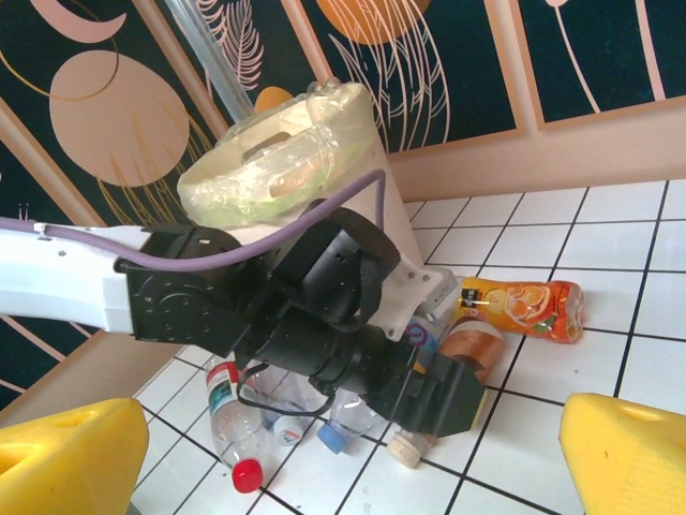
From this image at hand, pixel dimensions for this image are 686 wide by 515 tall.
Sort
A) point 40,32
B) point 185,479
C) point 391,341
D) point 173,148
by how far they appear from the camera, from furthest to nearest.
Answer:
1. point 173,148
2. point 40,32
3. point 185,479
4. point 391,341

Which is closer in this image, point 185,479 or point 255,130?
point 185,479

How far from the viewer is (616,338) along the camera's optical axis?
429 millimetres

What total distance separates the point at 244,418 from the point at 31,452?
0.471 meters

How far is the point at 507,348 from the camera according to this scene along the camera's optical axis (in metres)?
0.480

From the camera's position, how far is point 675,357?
386 millimetres

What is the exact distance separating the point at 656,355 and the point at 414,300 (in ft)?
0.826

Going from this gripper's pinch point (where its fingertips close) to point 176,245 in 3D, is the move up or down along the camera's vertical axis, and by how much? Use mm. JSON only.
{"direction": "up", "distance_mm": 46}

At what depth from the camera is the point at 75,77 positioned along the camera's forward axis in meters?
0.750

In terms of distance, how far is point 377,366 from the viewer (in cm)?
32.8

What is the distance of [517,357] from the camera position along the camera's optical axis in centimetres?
46.4

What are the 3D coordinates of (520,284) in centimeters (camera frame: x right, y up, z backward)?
(19.5, -2.5, -46.4)

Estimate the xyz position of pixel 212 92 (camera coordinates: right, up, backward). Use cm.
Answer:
(-29.1, 37.9, -94.4)

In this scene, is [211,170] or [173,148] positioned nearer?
[211,170]

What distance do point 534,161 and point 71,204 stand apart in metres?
0.803

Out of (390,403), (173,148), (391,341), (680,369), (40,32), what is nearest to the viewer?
(390,403)

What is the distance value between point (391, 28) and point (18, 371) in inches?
32.84

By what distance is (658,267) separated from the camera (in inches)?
18.75

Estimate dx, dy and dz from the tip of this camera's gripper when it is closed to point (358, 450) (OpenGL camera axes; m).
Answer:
(0.015, -0.170, -0.365)

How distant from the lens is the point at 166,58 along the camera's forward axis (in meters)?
0.868

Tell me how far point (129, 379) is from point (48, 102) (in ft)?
1.702

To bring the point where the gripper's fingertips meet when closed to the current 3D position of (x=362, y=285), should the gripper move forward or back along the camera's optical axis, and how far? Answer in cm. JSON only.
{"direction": "forward", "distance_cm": 18.0}

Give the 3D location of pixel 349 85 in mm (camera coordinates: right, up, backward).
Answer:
(10, 234, -560)

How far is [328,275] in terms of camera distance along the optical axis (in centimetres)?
27.1

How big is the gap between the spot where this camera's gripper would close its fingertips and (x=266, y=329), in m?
0.199

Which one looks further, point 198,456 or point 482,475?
point 198,456

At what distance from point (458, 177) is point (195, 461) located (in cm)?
63.6
